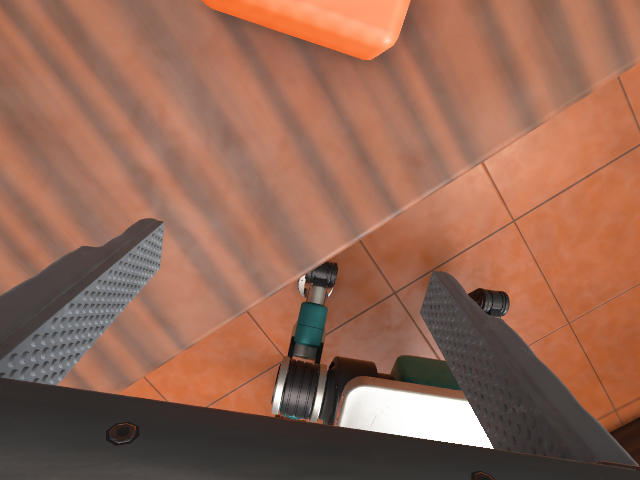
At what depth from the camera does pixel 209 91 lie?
32.0 centimetres

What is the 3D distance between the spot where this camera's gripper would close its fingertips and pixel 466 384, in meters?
0.09

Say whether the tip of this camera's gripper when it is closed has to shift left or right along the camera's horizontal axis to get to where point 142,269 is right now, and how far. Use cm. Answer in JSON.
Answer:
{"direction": "left", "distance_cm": 6.2}

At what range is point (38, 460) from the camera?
58mm

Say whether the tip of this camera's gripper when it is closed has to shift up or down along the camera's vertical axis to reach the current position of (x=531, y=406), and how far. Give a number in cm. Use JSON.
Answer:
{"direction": "down", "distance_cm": 3.2}

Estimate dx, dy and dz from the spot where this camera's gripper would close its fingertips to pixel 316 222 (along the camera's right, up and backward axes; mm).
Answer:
(8, 29, -147)

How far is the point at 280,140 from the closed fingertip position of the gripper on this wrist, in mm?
157

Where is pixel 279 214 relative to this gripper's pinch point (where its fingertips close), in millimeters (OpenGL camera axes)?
(-22, 35, -143)

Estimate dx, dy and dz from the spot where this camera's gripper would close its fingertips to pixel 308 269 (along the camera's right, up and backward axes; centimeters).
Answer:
(0.1, -1.1, -16.0)

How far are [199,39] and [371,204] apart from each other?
178 mm

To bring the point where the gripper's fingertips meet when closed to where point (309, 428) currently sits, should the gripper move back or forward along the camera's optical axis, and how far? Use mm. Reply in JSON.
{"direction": "back", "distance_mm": 133}

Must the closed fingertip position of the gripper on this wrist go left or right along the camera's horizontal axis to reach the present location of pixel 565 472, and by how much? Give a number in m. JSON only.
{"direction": "right", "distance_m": 0.055}

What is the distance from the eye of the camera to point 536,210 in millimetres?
1164

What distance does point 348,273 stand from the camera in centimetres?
120.0

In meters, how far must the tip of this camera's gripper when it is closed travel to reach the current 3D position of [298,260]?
0.16

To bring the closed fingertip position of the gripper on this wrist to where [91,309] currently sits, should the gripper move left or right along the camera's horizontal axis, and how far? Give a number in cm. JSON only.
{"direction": "left", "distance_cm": 6.0}

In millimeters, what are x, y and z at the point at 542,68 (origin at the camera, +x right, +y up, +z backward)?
(168, 130, -324)

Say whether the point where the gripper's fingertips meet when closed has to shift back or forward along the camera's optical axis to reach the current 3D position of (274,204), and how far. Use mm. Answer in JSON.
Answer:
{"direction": "forward", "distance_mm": 141}

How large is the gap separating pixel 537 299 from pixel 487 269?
7.30 inches

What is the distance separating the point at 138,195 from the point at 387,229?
0.89 meters
